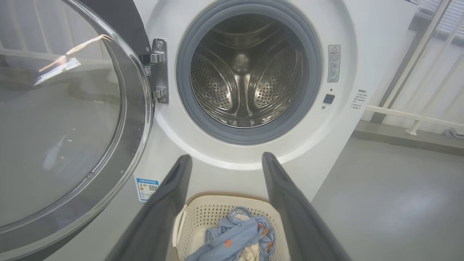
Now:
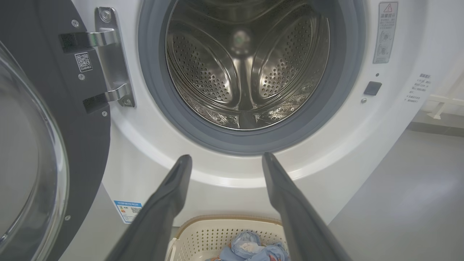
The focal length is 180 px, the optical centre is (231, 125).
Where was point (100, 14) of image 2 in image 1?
[156, 43]
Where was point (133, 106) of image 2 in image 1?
[166, 103]
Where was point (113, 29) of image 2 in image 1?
[163, 53]
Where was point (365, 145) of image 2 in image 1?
[327, 139]
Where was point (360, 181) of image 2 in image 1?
[327, 169]
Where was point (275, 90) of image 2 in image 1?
[267, 101]
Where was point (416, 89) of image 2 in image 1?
[357, 100]
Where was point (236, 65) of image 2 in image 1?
[236, 80]
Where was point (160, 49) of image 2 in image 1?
[191, 67]
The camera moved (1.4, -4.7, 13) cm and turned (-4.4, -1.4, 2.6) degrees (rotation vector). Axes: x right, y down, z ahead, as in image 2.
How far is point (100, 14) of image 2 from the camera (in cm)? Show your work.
Same point in image 1: (156, 43)
Lens distortion: too large to triangulate
Depth ≈ 20.8 cm
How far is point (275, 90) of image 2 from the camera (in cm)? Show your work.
Same point in image 1: (267, 101)
Lens distortion: small
Corrected for the turn = (267, 101) rotated by (4.4, 1.4, -2.6) degrees = (271, 85)
Shift in y = 85 − 90 = -5 px, too small to triangulate
Depth ≈ 61.5 cm
